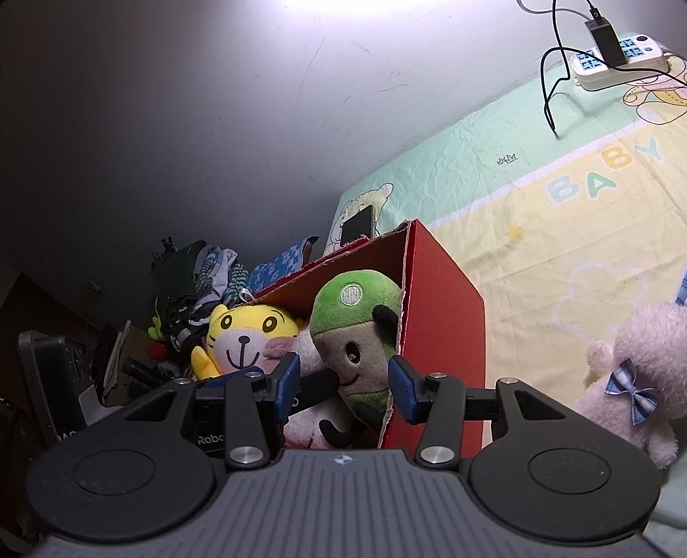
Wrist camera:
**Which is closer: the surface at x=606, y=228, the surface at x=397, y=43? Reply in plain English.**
The nearer to the camera, of the surface at x=606, y=228 and the surface at x=397, y=43, is the surface at x=606, y=228.

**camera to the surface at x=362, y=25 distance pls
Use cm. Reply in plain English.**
The surface at x=362, y=25 is at a depth of 43.0 cm.

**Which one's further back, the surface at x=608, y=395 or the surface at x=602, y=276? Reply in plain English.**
When the surface at x=608, y=395 and the surface at x=602, y=276 are compared by camera distance, the farther is the surface at x=602, y=276.

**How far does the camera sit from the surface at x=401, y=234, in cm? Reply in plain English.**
Seen from the camera, the surface at x=401, y=234 lies at a depth of 25.0 cm.

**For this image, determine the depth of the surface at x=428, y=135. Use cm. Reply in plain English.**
The distance between the lens and the surface at x=428, y=135 is 58.1 cm.

